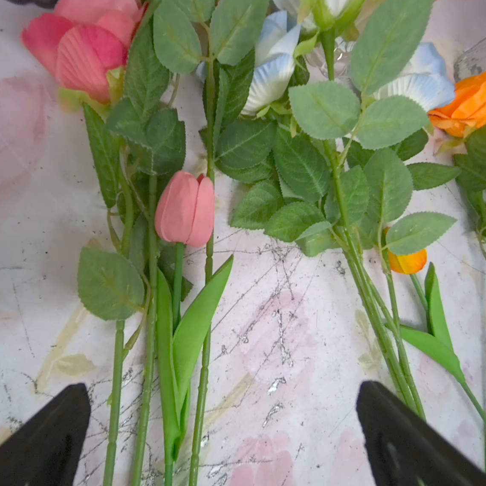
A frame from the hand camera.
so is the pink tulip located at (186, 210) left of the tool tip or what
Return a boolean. true
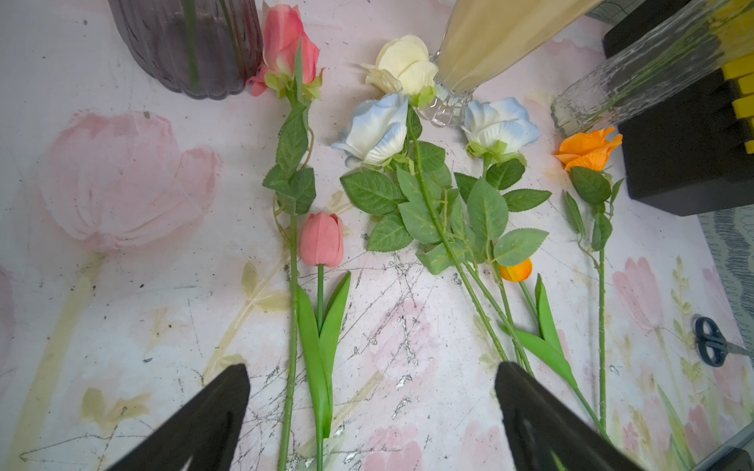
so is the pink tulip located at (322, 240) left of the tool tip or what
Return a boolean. true
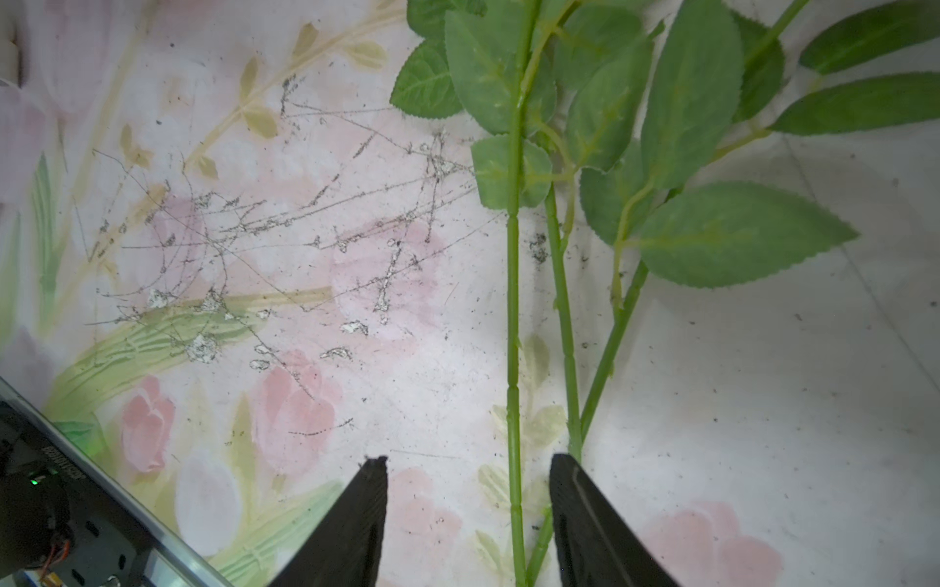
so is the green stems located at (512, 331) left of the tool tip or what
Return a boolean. false
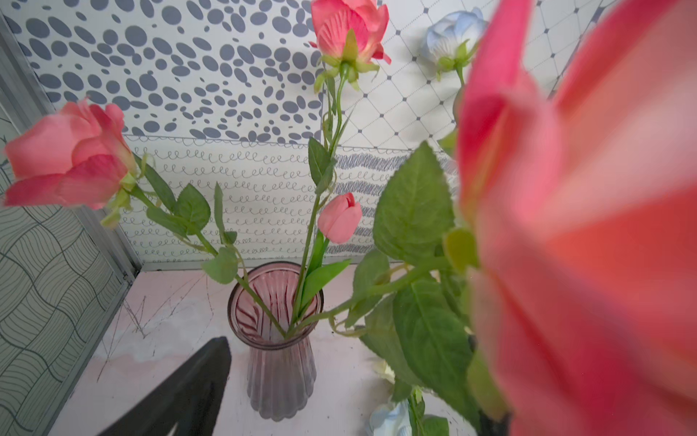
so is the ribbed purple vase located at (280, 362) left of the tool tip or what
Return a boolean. true
